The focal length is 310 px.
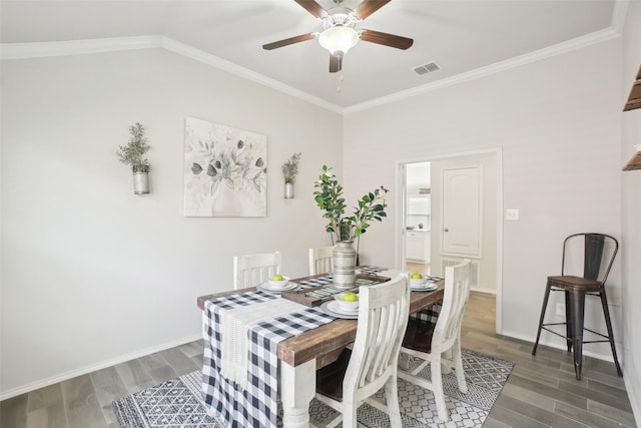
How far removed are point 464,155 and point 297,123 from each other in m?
2.09

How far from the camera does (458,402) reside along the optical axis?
81.2 inches

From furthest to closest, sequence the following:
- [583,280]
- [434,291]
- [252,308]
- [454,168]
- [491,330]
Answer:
[454,168] > [491,330] > [583,280] > [434,291] > [252,308]

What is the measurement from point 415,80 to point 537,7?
56.4 inches

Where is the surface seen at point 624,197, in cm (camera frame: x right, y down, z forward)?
(245, -13, 247)

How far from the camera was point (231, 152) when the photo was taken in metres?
3.30

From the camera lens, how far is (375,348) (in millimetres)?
1417

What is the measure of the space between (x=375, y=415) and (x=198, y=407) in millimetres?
1136

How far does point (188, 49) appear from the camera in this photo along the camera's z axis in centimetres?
295

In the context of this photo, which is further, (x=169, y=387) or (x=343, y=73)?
(x=343, y=73)

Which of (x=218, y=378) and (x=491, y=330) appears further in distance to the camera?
(x=491, y=330)

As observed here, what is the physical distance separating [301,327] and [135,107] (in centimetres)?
243

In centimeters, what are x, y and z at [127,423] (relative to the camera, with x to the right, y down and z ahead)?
(-116, 126, 184)

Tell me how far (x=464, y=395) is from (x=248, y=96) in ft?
11.4

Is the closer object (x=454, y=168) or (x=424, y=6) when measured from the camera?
(x=424, y=6)

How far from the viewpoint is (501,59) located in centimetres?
317

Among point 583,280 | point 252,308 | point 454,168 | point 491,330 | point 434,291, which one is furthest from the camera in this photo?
point 454,168

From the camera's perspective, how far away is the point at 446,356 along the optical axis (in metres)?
2.62

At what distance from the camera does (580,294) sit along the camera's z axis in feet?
7.88

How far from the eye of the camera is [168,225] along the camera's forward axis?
2.87 m

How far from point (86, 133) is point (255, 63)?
5.73 ft

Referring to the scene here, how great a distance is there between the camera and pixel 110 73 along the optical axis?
8.30 feet

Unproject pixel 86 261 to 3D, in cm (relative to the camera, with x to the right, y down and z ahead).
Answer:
(-185, 37, 243)
